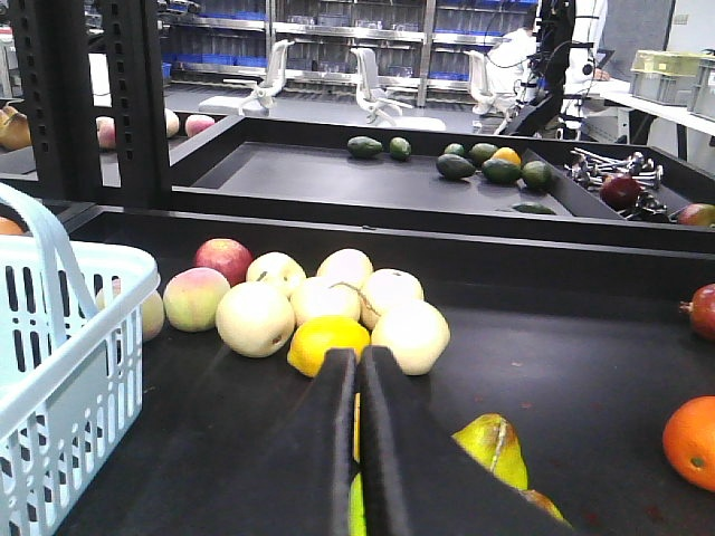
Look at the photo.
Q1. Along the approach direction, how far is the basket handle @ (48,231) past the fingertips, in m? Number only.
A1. 0.217

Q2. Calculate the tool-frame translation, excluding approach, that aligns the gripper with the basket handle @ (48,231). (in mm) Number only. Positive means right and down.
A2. -181, 38

